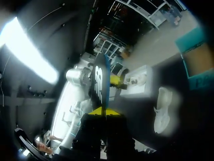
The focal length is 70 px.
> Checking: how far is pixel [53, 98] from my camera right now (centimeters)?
The camera is 372.5 centimeters from pixel [53, 98].
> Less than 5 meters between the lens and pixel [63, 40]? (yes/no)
Yes.
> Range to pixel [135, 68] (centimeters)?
Roughly 225.9 centimeters.
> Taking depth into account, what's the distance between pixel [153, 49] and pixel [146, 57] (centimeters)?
Best guess: 35.9 centimeters.
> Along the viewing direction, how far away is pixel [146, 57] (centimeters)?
Approximately 184.6 centimeters.
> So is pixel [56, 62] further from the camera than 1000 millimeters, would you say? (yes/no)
Yes.
